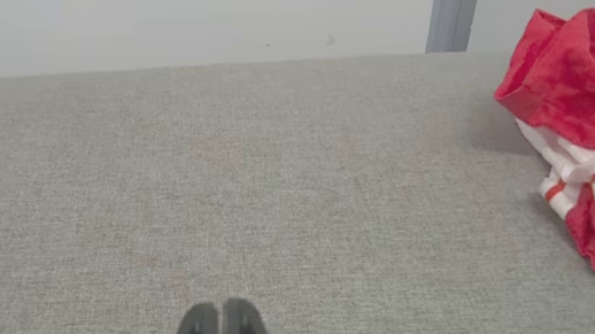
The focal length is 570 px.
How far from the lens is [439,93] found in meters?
0.391

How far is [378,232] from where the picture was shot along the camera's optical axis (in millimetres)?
258

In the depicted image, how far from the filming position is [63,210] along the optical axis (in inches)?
10.13

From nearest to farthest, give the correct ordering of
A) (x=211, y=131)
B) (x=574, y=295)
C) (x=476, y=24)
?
(x=574, y=295) → (x=211, y=131) → (x=476, y=24)

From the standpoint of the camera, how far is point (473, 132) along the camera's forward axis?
1.125ft

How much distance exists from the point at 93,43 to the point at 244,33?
160 millimetres

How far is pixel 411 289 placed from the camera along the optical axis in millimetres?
232

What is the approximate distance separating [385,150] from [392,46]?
375 millimetres

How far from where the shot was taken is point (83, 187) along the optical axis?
0.900ft

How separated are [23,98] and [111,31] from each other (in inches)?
9.32

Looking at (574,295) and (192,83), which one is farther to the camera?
(192,83)

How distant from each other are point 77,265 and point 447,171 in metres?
0.188

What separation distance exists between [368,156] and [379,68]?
0.133m

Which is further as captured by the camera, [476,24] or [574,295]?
[476,24]

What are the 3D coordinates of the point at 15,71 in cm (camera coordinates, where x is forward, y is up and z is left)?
(58.2, 10.4, 30.1)

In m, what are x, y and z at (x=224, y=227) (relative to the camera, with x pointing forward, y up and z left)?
(0.254, -0.027, 0.033)

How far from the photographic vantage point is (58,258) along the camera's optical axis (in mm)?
230

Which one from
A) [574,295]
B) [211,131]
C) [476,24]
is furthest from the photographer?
[476,24]

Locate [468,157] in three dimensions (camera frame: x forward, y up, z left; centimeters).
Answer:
(31.6, 0.4, -8.8)

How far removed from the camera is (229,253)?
0.241 m

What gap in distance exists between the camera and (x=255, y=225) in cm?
25.6

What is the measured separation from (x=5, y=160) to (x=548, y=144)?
0.287m

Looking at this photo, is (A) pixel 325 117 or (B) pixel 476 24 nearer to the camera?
(A) pixel 325 117
